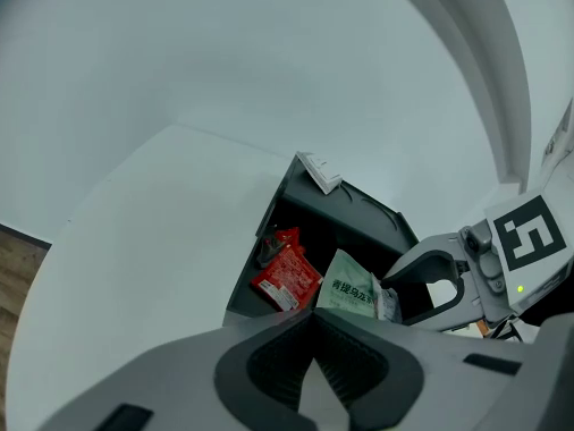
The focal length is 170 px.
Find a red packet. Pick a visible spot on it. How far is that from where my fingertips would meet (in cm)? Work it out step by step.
Where the fingertips would meet: pixel (322, 305), depth ≈ 11.0 cm
Red packet: pixel (292, 281), depth ≈ 17.8 cm
Forward = object depth - fingertip depth = 17.8 - 11.0 = 6.8 cm
Right of the fingertips ≈ -2.8 cm
Down from the fingertips ≈ 0.6 cm
Total distance = √(forward² + right² + down²) = √(6.8² + (-2.8)² + 0.6²) = 7.4 cm
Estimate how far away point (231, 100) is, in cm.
32.5
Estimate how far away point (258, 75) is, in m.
0.30
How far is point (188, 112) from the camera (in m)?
0.31
